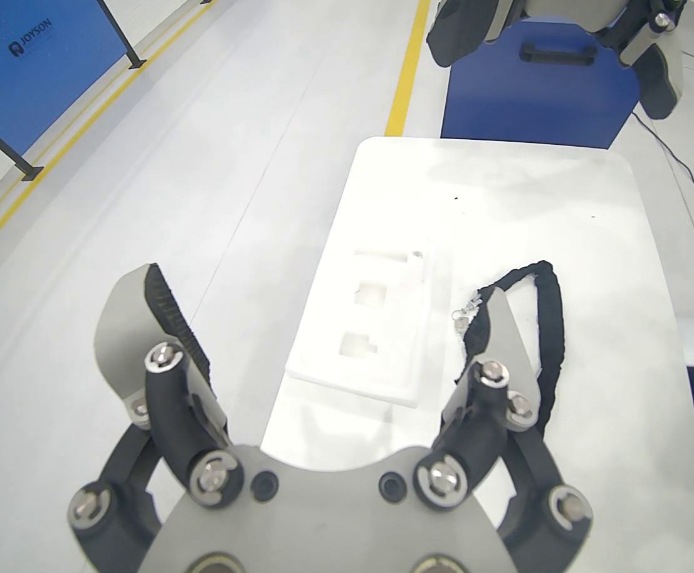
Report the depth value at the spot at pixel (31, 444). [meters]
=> 1.07
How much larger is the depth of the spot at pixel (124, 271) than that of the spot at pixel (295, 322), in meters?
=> 0.21
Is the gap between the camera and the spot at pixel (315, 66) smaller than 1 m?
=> No.
